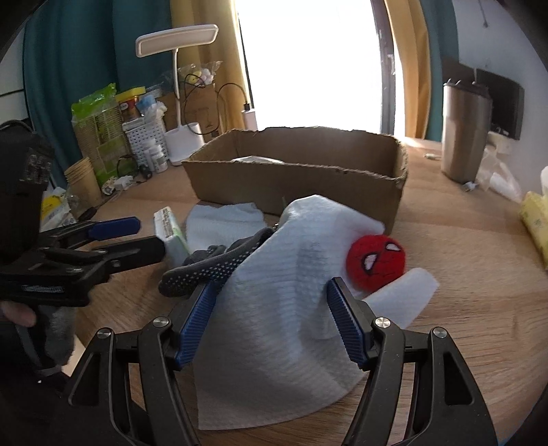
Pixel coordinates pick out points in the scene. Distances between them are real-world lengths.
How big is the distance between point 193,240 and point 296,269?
147 millimetres

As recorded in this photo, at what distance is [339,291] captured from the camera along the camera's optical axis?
101 millimetres

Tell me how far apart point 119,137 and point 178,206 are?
332mm

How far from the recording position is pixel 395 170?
21.7 cm

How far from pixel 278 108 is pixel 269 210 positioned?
1.138 meters

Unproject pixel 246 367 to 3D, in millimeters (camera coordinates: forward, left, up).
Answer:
(96, 13, -78)

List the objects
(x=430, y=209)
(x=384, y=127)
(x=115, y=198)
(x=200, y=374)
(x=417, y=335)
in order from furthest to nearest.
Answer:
(x=384, y=127)
(x=115, y=198)
(x=430, y=209)
(x=200, y=374)
(x=417, y=335)

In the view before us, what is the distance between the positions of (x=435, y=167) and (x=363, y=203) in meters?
0.261

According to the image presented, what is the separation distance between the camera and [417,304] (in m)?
0.105

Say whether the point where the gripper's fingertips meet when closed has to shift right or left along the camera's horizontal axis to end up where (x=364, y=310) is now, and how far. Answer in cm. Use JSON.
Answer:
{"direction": "right", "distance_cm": 4.3}

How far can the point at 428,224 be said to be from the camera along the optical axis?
0.188 metres

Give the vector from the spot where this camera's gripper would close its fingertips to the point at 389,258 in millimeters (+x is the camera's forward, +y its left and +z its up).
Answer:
(7, -86, 11)

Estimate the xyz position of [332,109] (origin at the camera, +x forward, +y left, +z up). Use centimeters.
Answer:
(112.0, -37.7, 70.0)

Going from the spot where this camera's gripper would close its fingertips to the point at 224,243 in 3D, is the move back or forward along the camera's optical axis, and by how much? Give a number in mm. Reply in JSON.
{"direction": "forward", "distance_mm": 83}

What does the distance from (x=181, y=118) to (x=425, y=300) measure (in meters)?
0.576

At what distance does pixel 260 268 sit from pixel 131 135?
520mm

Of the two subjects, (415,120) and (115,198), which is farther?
(415,120)

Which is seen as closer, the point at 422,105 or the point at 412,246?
the point at 412,246

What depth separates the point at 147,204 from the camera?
1.062ft

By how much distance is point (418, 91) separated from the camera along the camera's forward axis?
0.628m

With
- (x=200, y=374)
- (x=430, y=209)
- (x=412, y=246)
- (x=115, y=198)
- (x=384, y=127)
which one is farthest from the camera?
(x=384, y=127)

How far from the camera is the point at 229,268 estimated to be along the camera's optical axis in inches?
4.49

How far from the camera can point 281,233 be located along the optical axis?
0.116 metres

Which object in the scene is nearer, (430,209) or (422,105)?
(430,209)

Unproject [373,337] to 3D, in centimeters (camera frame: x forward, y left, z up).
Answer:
(6.8, -4.1, -4.5)

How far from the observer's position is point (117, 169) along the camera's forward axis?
1.364 ft

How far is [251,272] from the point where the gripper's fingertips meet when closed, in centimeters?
2.5
